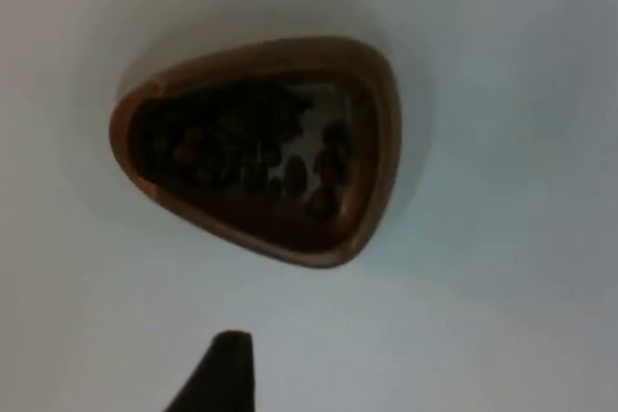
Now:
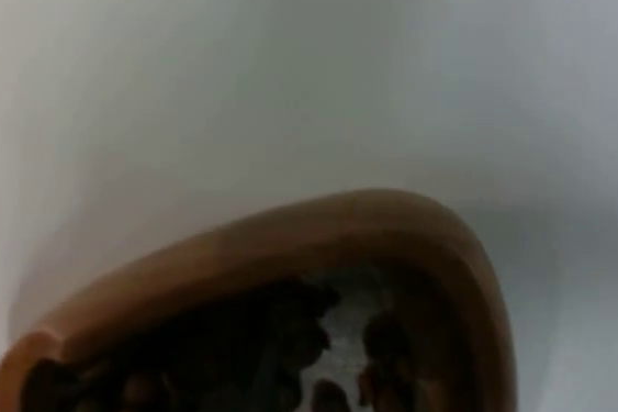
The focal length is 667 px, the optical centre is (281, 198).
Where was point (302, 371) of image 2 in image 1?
[283, 145]
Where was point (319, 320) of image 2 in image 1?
[299, 116]
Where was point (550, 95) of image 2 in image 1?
[454, 5]
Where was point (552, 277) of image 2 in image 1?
[438, 116]
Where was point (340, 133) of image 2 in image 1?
[331, 8]
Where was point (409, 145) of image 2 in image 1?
[370, 22]
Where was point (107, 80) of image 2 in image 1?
out of view
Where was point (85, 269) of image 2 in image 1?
[166, 66]
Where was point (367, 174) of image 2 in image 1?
[342, 35]
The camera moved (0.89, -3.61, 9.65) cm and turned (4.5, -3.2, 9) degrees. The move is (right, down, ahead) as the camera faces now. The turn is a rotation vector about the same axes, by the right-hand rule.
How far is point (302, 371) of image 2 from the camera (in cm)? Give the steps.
Match in image 1: (283, 145)
Lens distortion: small
Without the rotation = (283, 145) rotated by (-4.5, 3.2, -9) degrees = (316, 195)
Parallax in y = 195 − 371 = -176 px
Pixels from centre = 195 − 198 = -3 px
Depth = (focal length × move down − pixels from centre × move ahead) ÷ parallax = (667 × (-3.61) − (-3) × 9.65) ÷ (-176) = (-2407.87 − (-28.95)) ÷ (-176) = -2378.92 ÷ (-176) = 13.5 cm
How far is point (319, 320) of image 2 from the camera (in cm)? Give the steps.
Match in image 1: (299, 116)
Lens distortion: small
Without the rotation = (299, 116) rotated by (-4.5, 3.2, -9) degrees = (327, 164)
Parallax in y = 164 − 320 = -156 px
Pixels from centre = 164 − 198 = -34 px
Depth = (focal length × move down − pixels from centre × move ahead) ÷ parallax = (667 × (-3.61) − (-34) × 9.65) ÷ (-156) = (-2407.87 − (-328.1)) ÷ (-156) = -2079.77 ÷ (-156) = 13.3 cm
